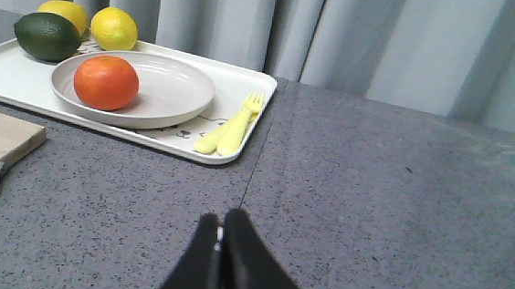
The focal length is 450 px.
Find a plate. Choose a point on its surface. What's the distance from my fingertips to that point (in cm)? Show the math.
Where the fingertips would meet: pixel (231, 245), depth ≈ 11.7 cm
Plate: pixel (177, 91), depth ≈ 61.3 cm
Ahead = object depth − fingertip depth = 61.3 − 11.7 = 49.6 cm
Right of the fingertips ≈ -6.1 cm
Down from the fingertips ≈ -7.4 cm
Total distance = √(ahead² + right² + down²) = √(49.6² + (-6.1)² + (-7.4)²) = 50.5 cm
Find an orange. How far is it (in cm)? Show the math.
Pixel: (106, 82)
Edges: (73, 82), (138, 82)
Span in the image = 138 − 73 = 65 px
Physical span ≈ 7.1 cm
Depth = focal length × physical span ÷ span in the image = 450 × 7.1 ÷ 65 = 49.2 cm
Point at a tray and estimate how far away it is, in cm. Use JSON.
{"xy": [0, 73], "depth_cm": 58.5}
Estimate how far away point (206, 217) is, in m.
0.11
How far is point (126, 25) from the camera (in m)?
0.67
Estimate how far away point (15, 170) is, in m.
0.42
